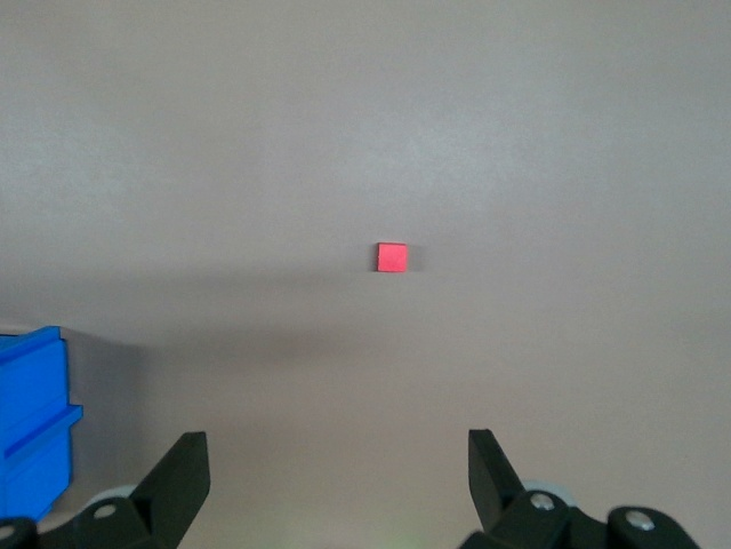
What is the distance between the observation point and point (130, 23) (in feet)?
1.814

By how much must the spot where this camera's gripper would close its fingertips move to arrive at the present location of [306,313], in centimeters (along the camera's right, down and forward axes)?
(-7.5, -0.8, 45.0)

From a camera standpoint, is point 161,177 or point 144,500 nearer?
point 144,500

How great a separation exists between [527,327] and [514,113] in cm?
28.8

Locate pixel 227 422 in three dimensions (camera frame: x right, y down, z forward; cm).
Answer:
(-20.4, 21.2, 63.9)

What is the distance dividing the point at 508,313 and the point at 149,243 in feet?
1.650

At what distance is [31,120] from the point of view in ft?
1.878

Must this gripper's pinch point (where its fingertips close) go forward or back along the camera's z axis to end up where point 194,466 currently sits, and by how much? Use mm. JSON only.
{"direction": "back", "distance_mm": 25}

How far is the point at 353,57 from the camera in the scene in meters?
0.559

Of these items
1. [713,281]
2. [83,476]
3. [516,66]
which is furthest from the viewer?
[83,476]

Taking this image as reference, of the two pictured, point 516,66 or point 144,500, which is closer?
point 144,500

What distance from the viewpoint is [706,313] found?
0.612 meters

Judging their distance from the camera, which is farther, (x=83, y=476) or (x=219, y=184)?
(x=83, y=476)

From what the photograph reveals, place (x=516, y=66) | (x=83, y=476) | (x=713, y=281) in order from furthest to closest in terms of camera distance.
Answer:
(x=83, y=476)
(x=713, y=281)
(x=516, y=66)

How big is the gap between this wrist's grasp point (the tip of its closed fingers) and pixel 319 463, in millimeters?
535

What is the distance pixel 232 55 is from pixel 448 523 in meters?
0.726

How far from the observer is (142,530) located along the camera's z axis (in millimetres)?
96

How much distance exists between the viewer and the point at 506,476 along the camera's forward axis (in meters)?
0.117

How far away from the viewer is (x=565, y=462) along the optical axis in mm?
649

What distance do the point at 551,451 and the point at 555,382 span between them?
4.19 inches

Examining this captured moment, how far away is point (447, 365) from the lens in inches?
24.61

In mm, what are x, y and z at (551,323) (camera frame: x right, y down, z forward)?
(255, 65, 615)

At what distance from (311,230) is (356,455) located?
1.097 ft

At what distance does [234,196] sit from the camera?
58.8cm

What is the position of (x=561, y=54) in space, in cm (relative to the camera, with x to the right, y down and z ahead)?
(24.6, -28.2, 55.8)

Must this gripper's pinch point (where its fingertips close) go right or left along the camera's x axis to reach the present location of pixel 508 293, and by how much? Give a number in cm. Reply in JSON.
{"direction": "right", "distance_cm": 20.4}

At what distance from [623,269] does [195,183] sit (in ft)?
1.935
